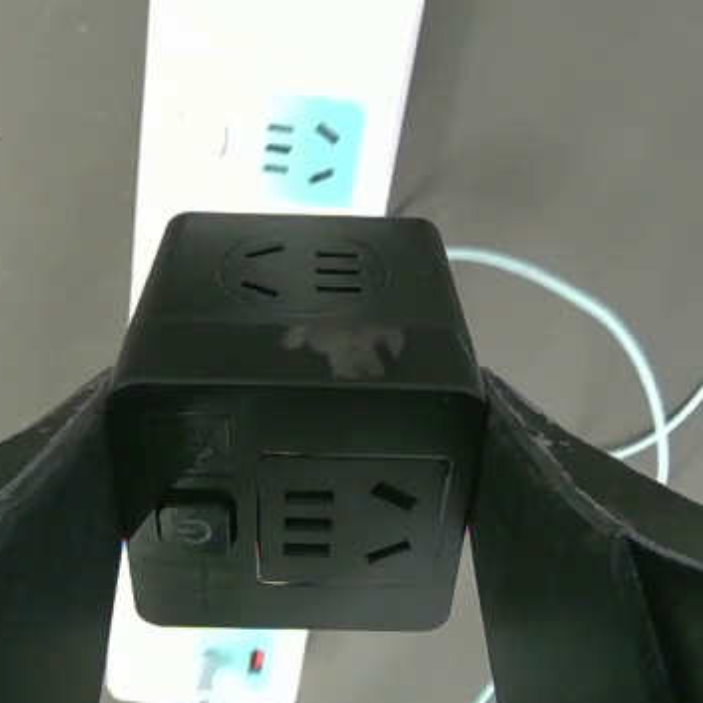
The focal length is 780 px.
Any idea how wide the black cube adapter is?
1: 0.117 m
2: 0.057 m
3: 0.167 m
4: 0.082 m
2
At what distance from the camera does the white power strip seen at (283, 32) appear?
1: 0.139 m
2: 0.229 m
2
